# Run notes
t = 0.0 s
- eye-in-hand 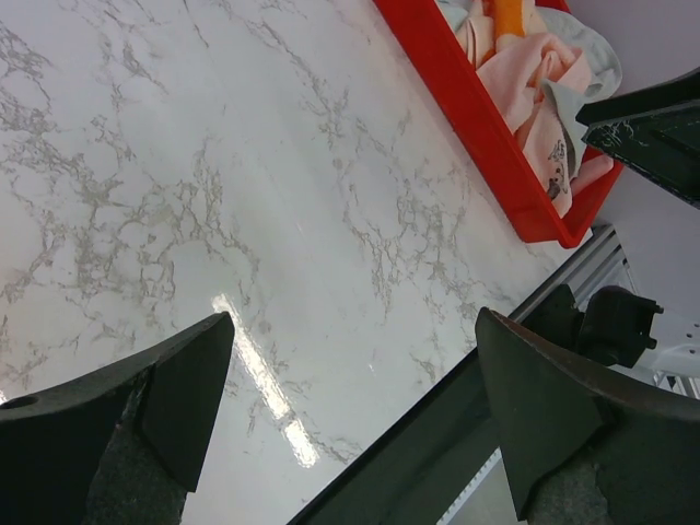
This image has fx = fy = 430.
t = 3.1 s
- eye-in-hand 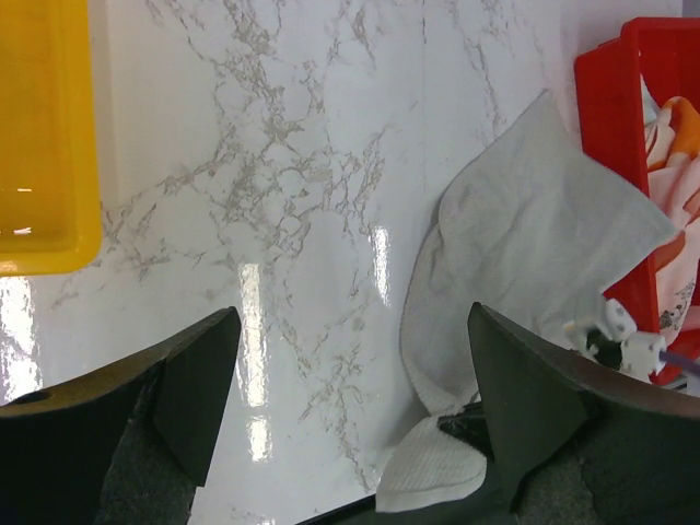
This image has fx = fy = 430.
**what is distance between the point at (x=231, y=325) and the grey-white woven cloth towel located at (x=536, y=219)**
44 cm

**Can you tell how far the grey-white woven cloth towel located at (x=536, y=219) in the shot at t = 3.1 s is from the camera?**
49 cm

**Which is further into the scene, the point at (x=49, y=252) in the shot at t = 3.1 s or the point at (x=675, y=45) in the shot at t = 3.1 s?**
the point at (x=675, y=45) in the shot at t = 3.1 s

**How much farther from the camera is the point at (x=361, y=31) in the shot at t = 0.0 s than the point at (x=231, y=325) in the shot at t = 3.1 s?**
38 cm

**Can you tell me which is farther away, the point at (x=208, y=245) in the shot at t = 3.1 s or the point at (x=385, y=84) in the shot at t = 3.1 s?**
the point at (x=385, y=84) in the shot at t = 3.1 s

